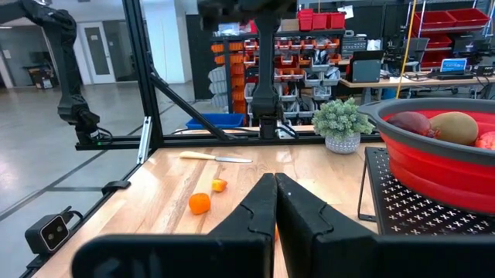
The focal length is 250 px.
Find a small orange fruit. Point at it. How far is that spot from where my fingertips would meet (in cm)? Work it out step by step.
Where the fingertips would meet: pixel (273, 182), depth: about 10.9 cm
Small orange fruit: pixel (199, 204), depth: about 48.1 cm
Forward = object depth - fingertip depth = 48.1 - 10.9 = 37.2 cm
Right of the fingertips: about -10.4 cm
Down from the fingertips: about 10.6 cm
Total distance = sqrt(forward^2 + right^2 + down^2) = sqrt(37.2^2 + (-10.4)^2 + 10.6^2) = 40.1 cm
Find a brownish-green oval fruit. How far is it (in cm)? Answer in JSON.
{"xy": [456, 126], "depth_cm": 28.1}
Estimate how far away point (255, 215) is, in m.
0.067
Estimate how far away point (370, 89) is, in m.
2.464
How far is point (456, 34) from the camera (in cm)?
398.7
